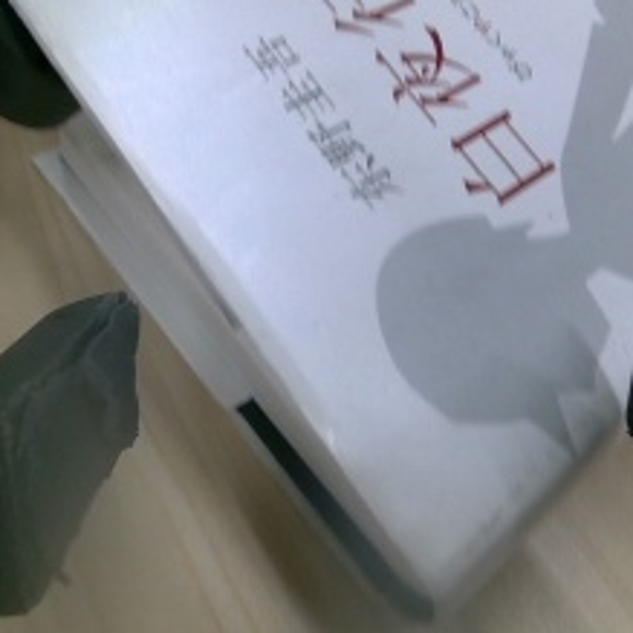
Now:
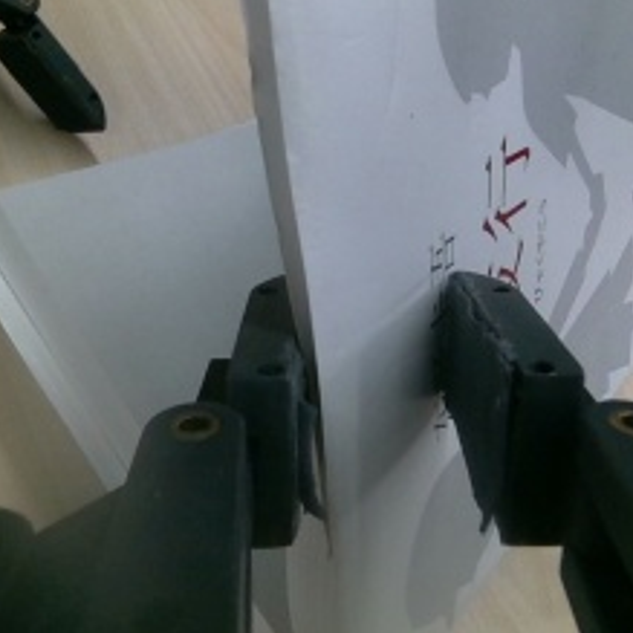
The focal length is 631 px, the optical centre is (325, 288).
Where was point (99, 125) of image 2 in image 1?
out of view
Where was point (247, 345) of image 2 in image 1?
on the gripper
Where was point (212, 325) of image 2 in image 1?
hidden
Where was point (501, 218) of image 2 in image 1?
moved
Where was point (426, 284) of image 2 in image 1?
moved
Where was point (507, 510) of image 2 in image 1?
on the gripper
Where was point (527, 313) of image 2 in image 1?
on the gripper
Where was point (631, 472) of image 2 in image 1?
on the gripper
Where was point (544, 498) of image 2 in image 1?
on the gripper
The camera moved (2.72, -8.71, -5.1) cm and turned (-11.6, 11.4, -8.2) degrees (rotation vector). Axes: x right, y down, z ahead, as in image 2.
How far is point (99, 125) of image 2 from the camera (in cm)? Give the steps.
Same point in image 1: out of view, so can't triangulate
Estimated depth ≈ 22.6 cm
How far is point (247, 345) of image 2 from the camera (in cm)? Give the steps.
Same point in image 1: it moves with the camera, so can't triangulate
Estimated depth ≈ 8.2 cm
